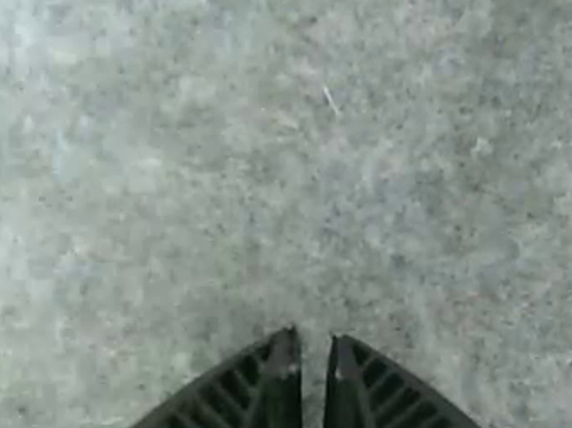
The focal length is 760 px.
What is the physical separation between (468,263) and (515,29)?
0.172 feet

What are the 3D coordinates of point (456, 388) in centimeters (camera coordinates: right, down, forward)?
(3.6, 3.7, 15.6)

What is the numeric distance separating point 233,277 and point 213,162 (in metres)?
0.024

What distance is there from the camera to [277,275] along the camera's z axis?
0.520 feet

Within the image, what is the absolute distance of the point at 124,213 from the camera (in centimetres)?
15.9

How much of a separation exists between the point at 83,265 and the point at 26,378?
25mm

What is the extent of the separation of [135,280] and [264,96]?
46mm

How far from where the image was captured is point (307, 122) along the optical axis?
162 mm

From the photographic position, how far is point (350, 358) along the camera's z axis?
125mm

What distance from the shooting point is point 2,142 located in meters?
0.160

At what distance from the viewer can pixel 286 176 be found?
0.161 meters

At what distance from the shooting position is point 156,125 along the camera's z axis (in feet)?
0.530

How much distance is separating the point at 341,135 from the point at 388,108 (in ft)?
0.039

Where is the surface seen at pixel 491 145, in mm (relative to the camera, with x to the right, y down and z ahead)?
(44, -15, 161)

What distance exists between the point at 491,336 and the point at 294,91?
0.219ft

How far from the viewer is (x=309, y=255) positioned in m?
0.159

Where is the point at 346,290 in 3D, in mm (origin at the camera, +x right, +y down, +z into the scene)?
(13, 16, 158)

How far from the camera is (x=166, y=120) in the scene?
0.162 m
